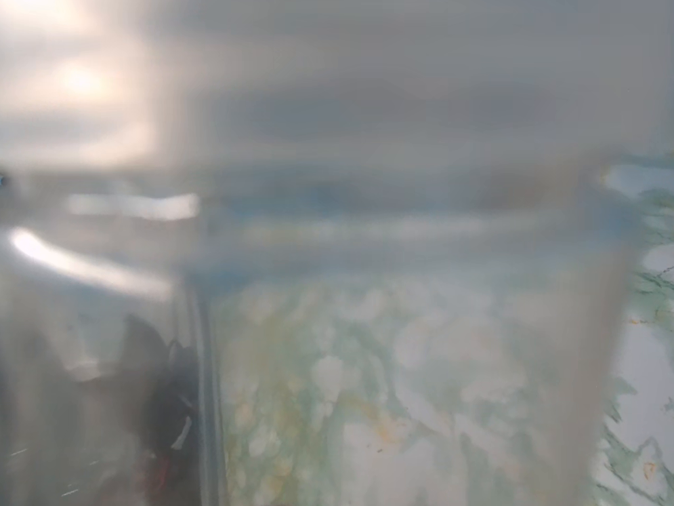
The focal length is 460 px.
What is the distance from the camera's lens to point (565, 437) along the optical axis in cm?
34.2

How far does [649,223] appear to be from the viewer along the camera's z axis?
474 millimetres

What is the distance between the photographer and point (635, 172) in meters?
0.526

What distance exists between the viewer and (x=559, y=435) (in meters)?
0.343

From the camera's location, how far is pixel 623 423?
35.6 cm

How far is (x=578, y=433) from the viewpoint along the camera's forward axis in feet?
1.132

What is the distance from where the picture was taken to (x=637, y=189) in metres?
0.507

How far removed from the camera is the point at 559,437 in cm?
34.2
